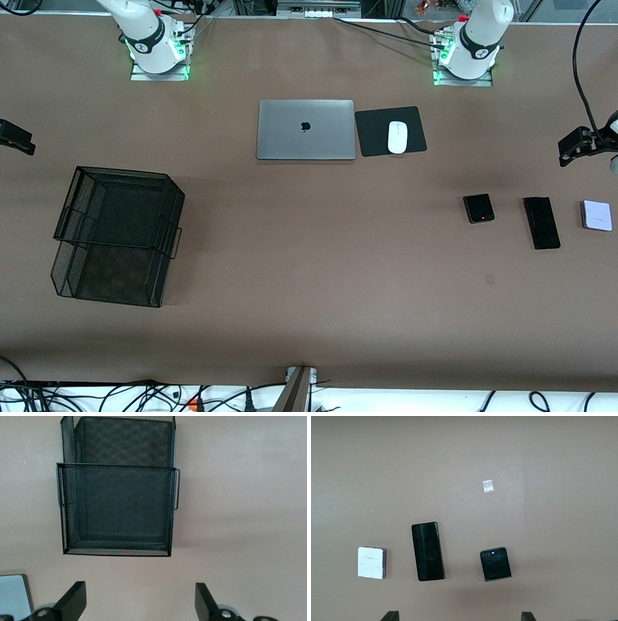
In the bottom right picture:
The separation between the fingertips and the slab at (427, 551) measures 41.3 cm.
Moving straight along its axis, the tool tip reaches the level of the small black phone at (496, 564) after 38.2 cm.
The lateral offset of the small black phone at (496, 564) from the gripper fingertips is 6.9 cm to the right.
